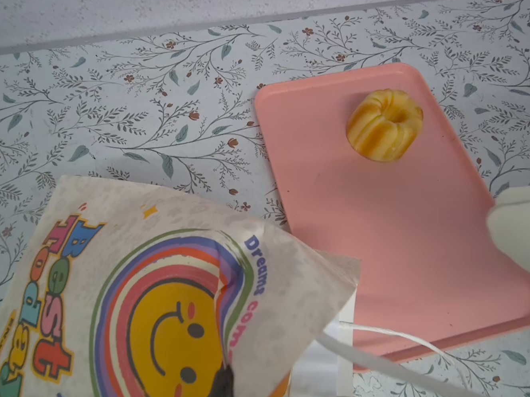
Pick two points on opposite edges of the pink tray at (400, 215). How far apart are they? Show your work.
True span ≈ 38.8 cm
Opposite edges: (315, 77), (464, 344)
Span in the image = √((464 − 315)² + (344 − 77)²) = 306 px
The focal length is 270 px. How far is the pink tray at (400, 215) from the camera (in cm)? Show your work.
Distance = focal length × true span / span in the image = 270 × 38.8 / 306 = 34.2 cm
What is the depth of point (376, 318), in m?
0.311
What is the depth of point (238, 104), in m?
0.415
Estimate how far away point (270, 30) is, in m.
0.467
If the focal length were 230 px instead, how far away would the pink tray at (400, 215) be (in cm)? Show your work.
Distance = focal length × true span / span in the image = 230 × 38.8 / 306 = 29.2 cm
